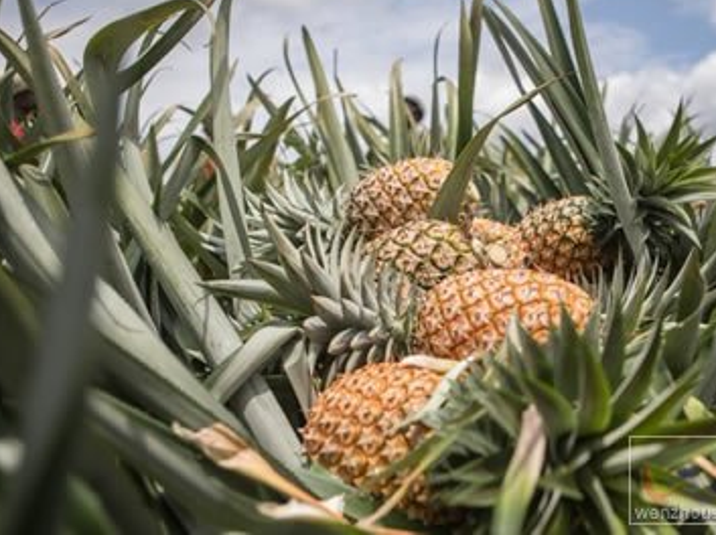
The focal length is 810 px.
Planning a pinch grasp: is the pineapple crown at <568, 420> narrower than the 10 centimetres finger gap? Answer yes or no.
no
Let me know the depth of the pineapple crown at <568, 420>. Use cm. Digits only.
56.9
